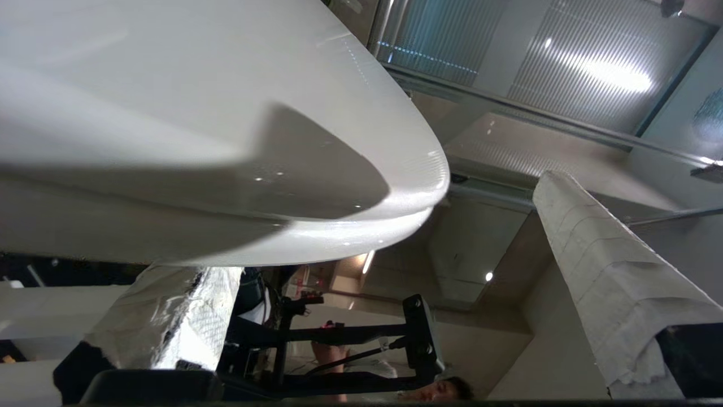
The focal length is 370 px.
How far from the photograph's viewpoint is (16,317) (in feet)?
1.401

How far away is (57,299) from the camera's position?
1.539 ft

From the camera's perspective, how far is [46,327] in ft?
1.401

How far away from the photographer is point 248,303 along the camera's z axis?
2.391 feet
